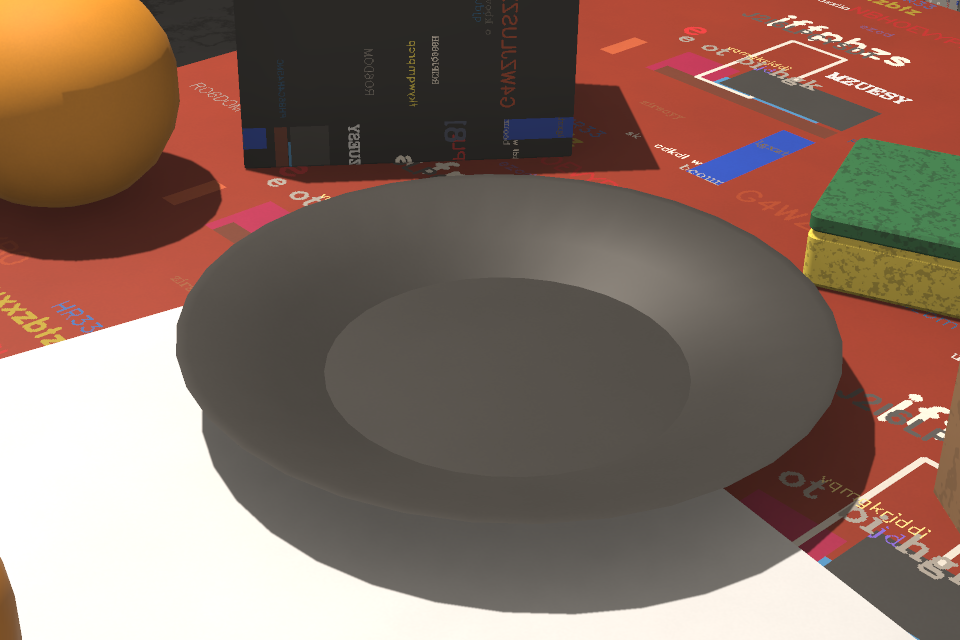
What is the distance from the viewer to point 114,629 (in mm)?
346

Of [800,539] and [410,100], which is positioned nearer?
[800,539]

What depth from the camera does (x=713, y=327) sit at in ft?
1.450

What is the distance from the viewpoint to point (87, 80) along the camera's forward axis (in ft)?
1.561

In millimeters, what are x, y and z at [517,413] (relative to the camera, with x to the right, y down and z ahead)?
(10, 24, 412)

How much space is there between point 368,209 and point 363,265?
2.3 cm

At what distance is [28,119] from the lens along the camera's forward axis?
0.473 meters

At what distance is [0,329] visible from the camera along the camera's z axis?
0.454 m

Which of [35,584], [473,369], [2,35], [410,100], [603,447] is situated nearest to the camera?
[35,584]

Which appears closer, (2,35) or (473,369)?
(473,369)

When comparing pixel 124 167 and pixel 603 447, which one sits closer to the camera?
pixel 603 447

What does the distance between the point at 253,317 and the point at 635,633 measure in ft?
0.476

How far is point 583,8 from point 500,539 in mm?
363

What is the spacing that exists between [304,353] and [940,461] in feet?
0.546

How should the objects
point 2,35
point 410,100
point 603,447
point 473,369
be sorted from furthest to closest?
1. point 410,100
2. point 2,35
3. point 473,369
4. point 603,447

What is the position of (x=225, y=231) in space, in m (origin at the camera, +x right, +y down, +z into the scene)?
(-0.080, -0.028, 0.506)

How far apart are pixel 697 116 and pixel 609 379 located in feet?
0.628

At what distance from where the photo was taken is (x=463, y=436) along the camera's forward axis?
0.403 meters

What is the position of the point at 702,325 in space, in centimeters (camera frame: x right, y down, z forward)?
(6.2, 0.2, 44.4)

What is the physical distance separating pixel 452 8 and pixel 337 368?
152mm

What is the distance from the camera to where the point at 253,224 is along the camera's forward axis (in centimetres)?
51.1

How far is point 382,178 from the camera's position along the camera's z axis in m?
0.541

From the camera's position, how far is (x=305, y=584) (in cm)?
36.0
